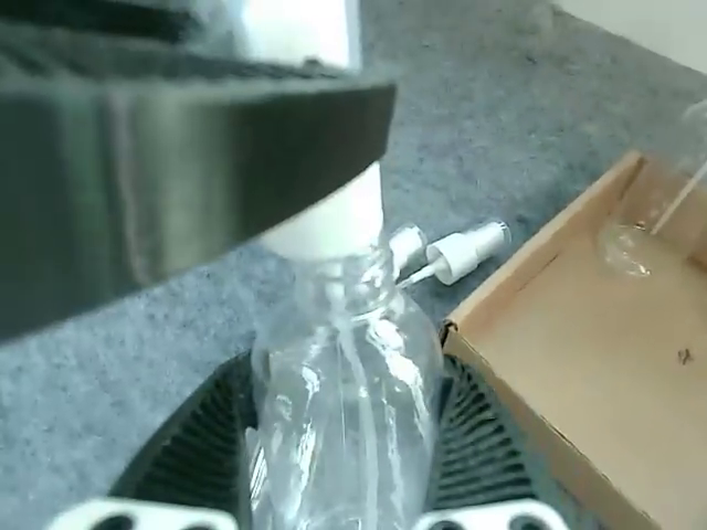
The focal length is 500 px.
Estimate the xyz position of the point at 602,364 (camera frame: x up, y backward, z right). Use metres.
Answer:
(-0.047, -0.234, 0.110)

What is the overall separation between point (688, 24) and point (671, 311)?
0.762 ft

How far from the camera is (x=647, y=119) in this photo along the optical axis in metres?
0.33

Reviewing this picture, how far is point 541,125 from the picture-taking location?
326mm

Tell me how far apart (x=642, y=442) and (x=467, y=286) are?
102 millimetres

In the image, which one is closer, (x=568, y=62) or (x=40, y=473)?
(x=40, y=473)

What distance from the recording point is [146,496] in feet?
0.25

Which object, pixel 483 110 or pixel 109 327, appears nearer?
pixel 109 327

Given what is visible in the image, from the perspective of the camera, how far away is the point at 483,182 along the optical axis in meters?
0.30

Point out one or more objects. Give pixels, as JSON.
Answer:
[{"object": "clear bottle", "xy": [339, 409]}]

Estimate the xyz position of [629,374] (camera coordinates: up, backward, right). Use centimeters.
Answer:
(-5.1, -23.2, 12.1)

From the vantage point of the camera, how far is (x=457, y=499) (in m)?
0.08

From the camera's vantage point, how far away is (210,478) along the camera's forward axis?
0.273 feet

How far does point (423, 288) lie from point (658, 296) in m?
0.12

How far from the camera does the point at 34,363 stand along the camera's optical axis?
227 millimetres

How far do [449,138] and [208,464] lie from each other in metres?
0.27

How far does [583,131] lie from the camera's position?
0.32 meters

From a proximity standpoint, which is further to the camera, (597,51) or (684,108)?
(597,51)
